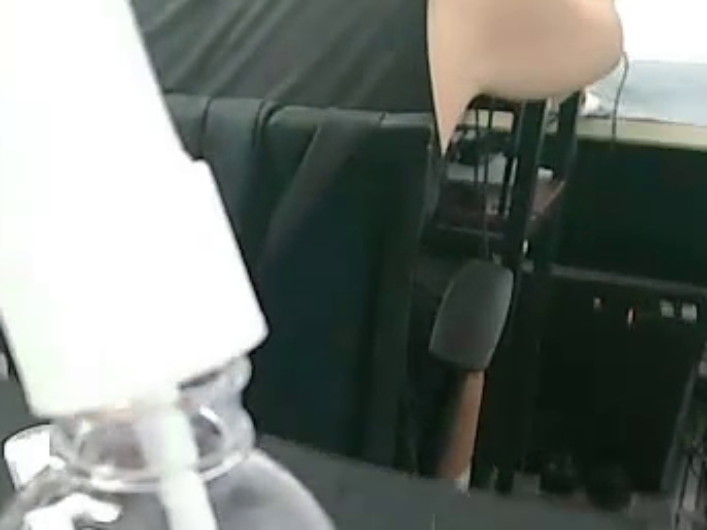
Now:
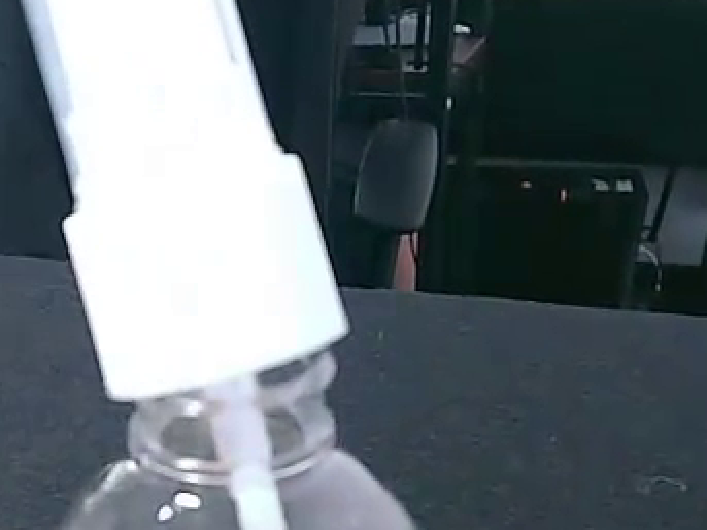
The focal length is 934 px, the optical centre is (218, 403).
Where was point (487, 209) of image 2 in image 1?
[557, 320]
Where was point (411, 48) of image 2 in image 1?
[497, 190]
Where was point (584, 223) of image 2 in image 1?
[647, 343]
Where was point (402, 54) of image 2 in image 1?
[488, 197]
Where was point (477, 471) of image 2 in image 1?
out of view
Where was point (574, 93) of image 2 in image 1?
[648, 224]
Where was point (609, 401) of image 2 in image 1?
out of view
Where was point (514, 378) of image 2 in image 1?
out of view
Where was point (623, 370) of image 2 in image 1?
out of view
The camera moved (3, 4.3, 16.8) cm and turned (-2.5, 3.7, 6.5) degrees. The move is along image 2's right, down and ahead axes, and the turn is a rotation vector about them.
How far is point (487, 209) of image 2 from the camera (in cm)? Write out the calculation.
Match in image 1: (557, 320)
Lens distortion: small
With the camera's turn undone = (557, 320) rotated by (2.5, -3.7, -6.5) degrees = (478, 247)
Parallax in y = 247 - 209 = 38 px
Pixels from centre = 247 - 403 = -156 px
Depth = (focal length * move down - pixels from centre * move ahead) / parallax = (934 * 4.3 - (-156) * 16.8) / 38 = (4016.2 - (-2620.8)) / 38 = 6637 / 38 = 174.7 cm
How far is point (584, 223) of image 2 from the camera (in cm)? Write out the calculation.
Match in image 1: (647, 343)
Lens distortion: small
With the camera's turn undone = (647, 343) rotated by (2.5, -3.7, -6.5) degrees = (566, 260)
Parallax in y = 260 - 223 = 37 px
Pixels from centre = 260 - 403 = -143 px
Depth = (focal length * move down - pixels from centre * move ahead) / parallax = (934 * 4.3 - (-143) * 16.8) / 37 = (4016.2 - (-2402.4)) / 37 = 6418.6 / 37 = 173.5 cm
